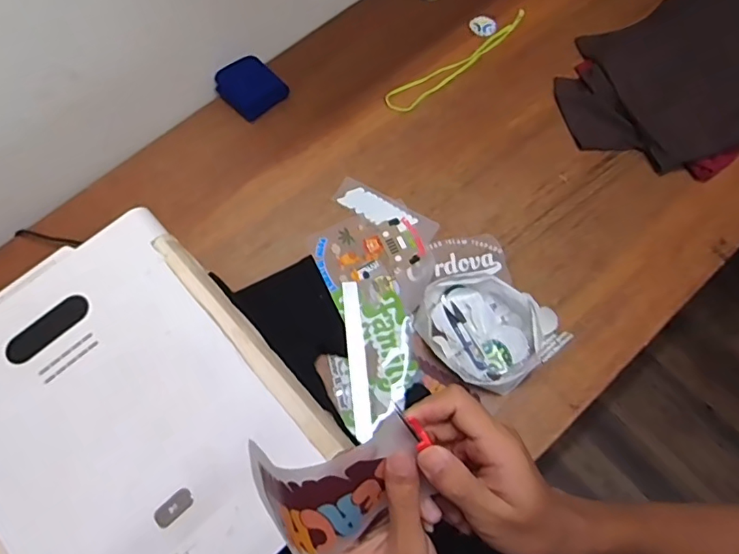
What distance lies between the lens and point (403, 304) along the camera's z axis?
886mm

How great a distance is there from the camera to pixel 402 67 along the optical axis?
1.100 meters

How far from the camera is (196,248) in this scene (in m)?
0.932

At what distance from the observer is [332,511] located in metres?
0.302

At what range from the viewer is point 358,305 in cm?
89.3

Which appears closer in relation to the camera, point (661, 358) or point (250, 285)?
point (250, 285)

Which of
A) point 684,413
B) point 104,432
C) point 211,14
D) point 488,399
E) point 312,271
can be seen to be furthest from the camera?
point 684,413

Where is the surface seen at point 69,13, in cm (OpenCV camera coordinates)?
(-50.5, -44.5, 86.7)

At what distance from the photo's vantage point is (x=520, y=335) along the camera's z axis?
0.848m

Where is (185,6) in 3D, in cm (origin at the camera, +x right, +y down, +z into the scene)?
(-34.9, -51.4, 98.6)

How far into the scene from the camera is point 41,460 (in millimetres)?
625

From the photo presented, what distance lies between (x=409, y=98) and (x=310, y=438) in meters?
0.712

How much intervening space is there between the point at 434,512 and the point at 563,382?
0.583m

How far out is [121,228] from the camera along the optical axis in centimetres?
75.6

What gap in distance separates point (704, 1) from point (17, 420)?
55.35 inches

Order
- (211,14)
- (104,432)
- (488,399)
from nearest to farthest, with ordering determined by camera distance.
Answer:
(104,432), (488,399), (211,14)

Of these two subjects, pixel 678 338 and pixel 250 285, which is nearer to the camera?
pixel 250 285

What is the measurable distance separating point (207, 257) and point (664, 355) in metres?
1.442

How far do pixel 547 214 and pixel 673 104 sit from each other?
0.499 metres

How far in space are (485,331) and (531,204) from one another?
0.876 ft

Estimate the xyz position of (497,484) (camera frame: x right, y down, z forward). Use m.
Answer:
(0.075, 0.122, 0.312)

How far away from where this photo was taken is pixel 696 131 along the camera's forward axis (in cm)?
117.9

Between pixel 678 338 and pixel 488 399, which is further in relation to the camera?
pixel 678 338
